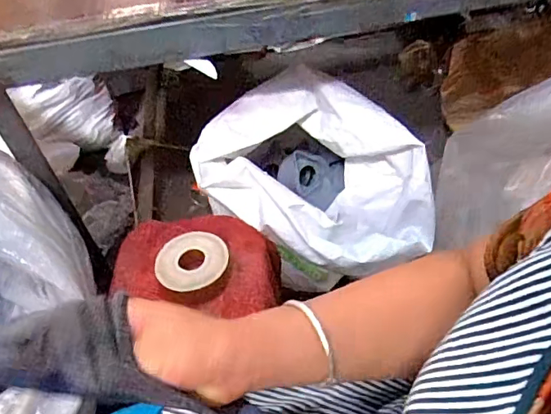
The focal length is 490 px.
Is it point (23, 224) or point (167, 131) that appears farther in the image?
point (167, 131)

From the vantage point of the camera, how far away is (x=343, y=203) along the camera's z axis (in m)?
0.831

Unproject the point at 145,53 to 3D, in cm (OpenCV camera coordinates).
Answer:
(-15.2, -18.0, 57.9)

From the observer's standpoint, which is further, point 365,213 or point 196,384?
point 365,213

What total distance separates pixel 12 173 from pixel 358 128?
49.3 centimetres

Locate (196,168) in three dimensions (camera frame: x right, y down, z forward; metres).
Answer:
(-0.122, -0.059, 0.764)

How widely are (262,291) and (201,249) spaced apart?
0.101 m

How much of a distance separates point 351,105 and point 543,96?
26.6cm

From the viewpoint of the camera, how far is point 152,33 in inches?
21.83

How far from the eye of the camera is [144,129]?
1559 millimetres

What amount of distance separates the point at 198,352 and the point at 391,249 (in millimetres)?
482

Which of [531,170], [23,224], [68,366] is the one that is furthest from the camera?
[531,170]

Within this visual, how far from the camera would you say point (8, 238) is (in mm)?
541

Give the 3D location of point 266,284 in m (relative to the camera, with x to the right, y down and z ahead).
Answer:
(-0.012, 0.107, 0.682)

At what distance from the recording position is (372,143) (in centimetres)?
76.3

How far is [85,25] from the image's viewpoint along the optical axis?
0.561 m

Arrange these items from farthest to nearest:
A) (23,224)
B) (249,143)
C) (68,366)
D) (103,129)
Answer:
(103,129), (249,143), (23,224), (68,366)

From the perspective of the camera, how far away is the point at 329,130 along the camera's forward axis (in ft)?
2.598

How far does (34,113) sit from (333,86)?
3.012 feet

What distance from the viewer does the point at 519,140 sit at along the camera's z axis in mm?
736

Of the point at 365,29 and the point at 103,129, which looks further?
the point at 103,129

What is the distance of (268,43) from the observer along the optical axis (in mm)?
602

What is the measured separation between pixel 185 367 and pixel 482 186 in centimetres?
66.8
